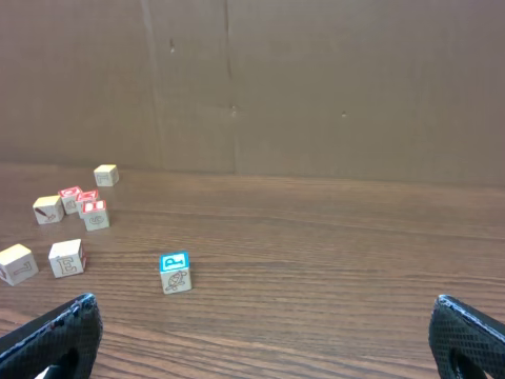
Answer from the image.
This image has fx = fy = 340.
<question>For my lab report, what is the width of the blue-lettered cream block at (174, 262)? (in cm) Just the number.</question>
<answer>2.8</answer>
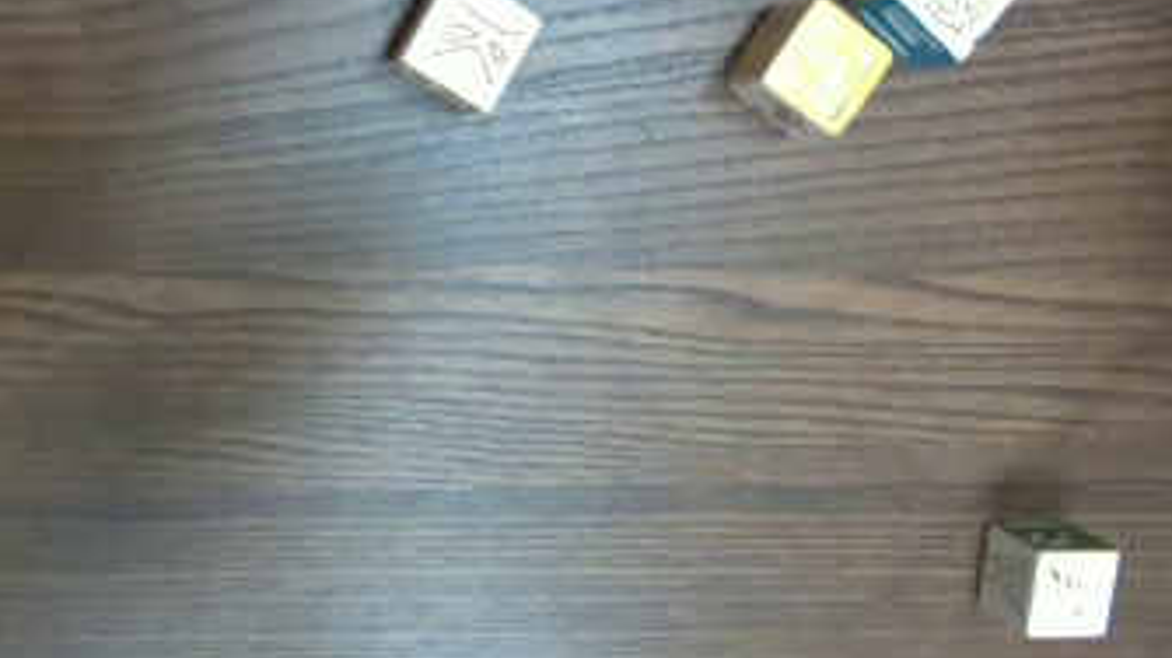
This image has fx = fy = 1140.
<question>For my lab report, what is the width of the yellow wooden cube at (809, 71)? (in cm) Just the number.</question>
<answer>3.7</answer>
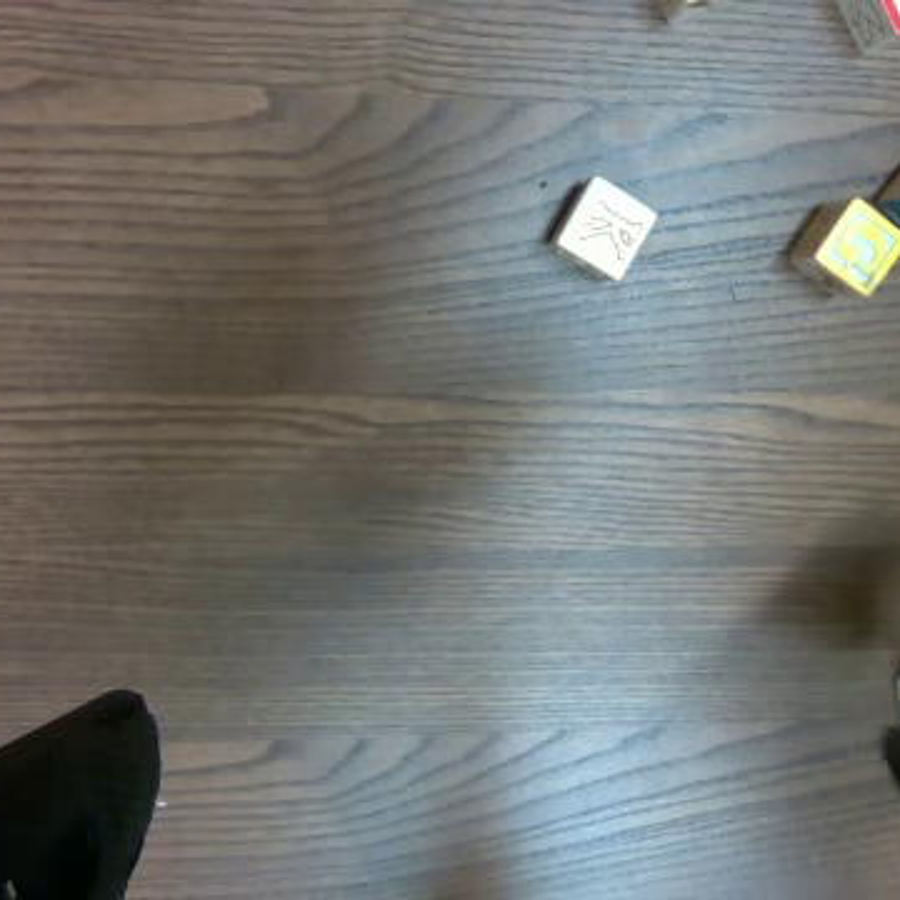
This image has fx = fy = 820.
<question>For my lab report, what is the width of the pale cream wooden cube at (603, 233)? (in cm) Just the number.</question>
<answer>2.9</answer>
